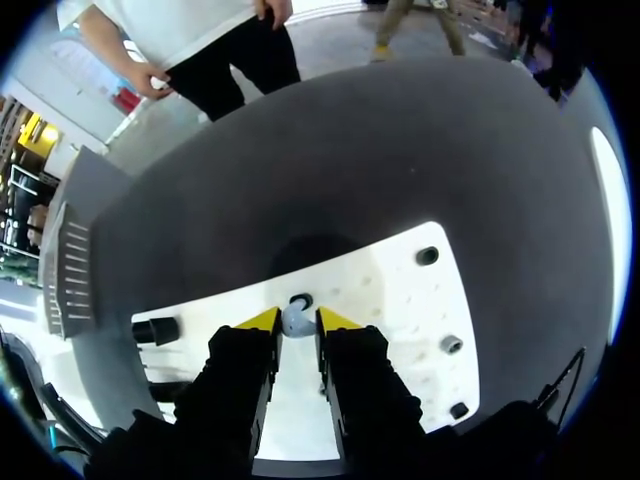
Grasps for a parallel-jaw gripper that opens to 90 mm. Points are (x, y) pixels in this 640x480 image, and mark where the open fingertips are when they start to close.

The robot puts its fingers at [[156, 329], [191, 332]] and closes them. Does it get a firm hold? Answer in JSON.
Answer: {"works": true}

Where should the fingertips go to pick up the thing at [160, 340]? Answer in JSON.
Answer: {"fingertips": [[173, 293], [175, 364]]}

